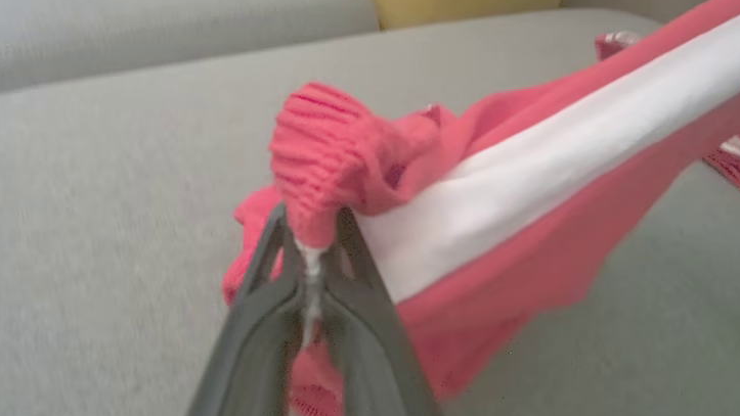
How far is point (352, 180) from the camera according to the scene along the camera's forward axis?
0.306ft

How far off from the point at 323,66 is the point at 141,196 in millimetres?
217

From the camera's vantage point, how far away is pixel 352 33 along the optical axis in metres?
0.69

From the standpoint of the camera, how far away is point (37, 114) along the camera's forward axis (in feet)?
1.11

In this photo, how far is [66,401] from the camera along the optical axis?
0.21 meters

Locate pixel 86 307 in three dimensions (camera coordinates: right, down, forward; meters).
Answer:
(-0.142, 0.050, 0.238)

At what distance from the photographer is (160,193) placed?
0.30 metres

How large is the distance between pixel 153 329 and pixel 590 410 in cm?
21.9

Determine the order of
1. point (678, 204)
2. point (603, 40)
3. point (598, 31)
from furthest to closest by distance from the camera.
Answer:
1. point (598, 31)
2. point (603, 40)
3. point (678, 204)

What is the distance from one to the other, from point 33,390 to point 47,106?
0.761 feet

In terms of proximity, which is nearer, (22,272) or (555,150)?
(555,150)

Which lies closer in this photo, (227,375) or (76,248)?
(227,375)

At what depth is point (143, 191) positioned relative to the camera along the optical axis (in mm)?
295

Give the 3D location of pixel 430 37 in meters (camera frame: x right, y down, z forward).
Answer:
(0.063, -0.180, 0.524)

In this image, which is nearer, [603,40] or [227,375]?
[227,375]

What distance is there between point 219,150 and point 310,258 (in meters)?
0.27

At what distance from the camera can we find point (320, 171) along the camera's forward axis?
8.9 cm

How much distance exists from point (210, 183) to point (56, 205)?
0.300 ft

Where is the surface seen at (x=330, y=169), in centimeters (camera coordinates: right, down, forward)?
(-0.7, -0.7, 8.9)

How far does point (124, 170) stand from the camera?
0.31 metres

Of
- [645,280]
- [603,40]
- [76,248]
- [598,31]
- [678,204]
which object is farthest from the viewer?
[598,31]

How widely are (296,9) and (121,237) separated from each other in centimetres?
45.0

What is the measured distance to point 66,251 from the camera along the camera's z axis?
25.6 cm
